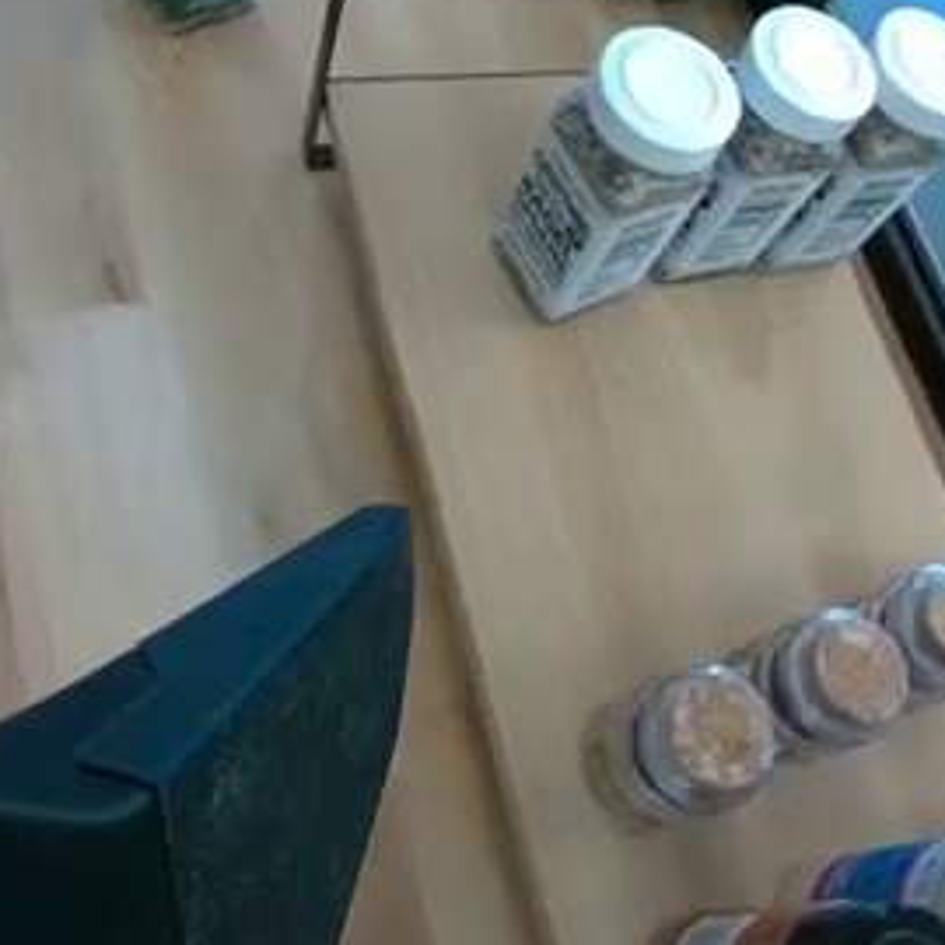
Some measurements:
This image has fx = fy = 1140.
How far should the jaws open to grab the cap near x=659, y=89? 4.4 centimeters.
